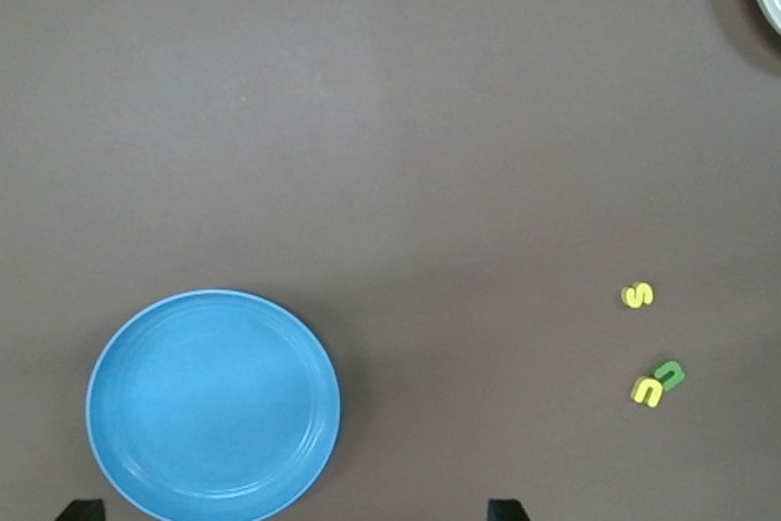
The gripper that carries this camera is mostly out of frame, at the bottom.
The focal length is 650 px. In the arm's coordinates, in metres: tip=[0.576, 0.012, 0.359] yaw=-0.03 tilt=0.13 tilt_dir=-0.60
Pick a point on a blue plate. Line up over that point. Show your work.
Blue plate: pixel (213, 390)
Spot straight below the gripper: (278, 275)
Offset right in the image ≈ -0.055 m
Offset up in the image ≈ -0.092 m
Image right, in the arm's axes = (cos(yaw), sin(yaw)) = (cos(-0.03), sin(-0.03)) = (1.000, -0.030)
Image up, in the arm's axes = (-sin(yaw), cos(yaw)) = (0.030, 1.000)
Move = offset right × image right + offset up × image up = -0.055 × (1.000, -0.030) + (-0.092) × (0.030, 1.000) = (-0.058, -0.090) m
Goal = tip + move = (0.576, 0.012) + (-0.058, -0.090) = (0.518, -0.078) m
Distance to move = √((-0.058)² + (-0.090)²) = 0.107 m
Lined up before moving (within 0.02 m)? 0.107 ≥ 0.02, so no
